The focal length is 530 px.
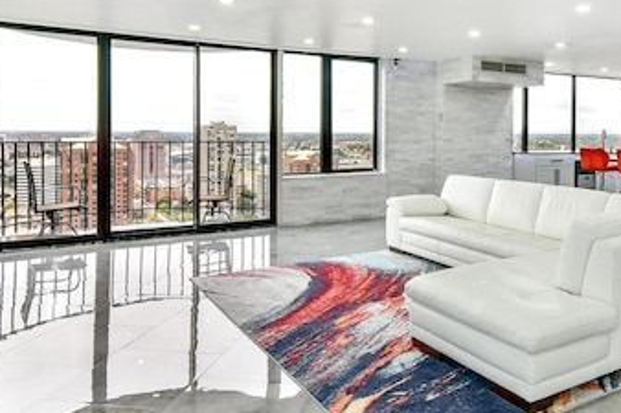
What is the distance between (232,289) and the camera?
4.55m

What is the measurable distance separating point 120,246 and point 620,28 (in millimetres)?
6040

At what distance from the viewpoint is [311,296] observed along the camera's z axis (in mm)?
4270

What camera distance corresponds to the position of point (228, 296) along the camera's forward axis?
4.36 m

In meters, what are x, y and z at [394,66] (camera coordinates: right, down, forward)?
(1.30, -2.17, 7.94)

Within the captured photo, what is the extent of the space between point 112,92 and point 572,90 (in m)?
8.20

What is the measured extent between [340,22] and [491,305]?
385 cm

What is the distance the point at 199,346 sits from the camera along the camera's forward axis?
3.41m

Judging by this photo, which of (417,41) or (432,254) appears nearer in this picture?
(432,254)

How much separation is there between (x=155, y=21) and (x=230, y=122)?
1.86m

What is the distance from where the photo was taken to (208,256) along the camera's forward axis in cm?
586

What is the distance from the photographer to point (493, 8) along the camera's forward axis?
15.3 feet

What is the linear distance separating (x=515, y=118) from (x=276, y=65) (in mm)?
4572

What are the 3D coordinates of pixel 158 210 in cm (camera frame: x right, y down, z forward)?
(-191, 0, 731)

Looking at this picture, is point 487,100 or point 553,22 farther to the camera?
point 487,100

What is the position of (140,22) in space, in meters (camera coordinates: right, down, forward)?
(-1.83, -2.03, 5.94)

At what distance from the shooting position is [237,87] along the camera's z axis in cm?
736

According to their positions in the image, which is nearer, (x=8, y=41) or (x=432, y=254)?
(x=432, y=254)

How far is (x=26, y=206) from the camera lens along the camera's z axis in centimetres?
665

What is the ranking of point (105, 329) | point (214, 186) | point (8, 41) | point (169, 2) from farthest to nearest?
point (214, 186)
point (8, 41)
point (169, 2)
point (105, 329)

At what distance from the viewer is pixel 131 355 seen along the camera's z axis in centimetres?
332

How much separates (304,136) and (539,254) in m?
4.73

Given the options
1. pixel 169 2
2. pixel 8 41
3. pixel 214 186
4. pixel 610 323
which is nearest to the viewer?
pixel 610 323
